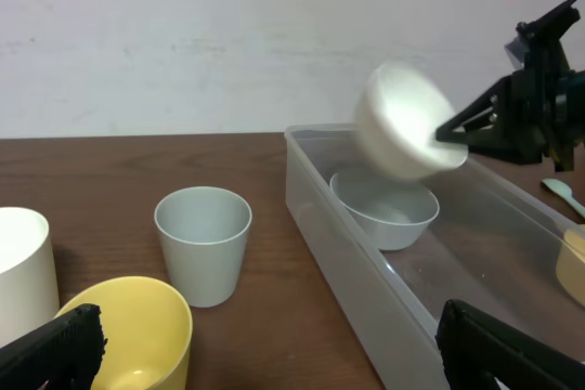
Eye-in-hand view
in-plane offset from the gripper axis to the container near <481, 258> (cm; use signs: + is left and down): -22.5, 14.4
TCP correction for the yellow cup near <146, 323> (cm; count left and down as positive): 7.7, 10.7
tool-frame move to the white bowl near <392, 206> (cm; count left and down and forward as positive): -15.8, 12.8, 30.9
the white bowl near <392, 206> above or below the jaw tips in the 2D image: above
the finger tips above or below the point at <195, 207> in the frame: below
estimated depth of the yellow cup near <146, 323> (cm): 23.3
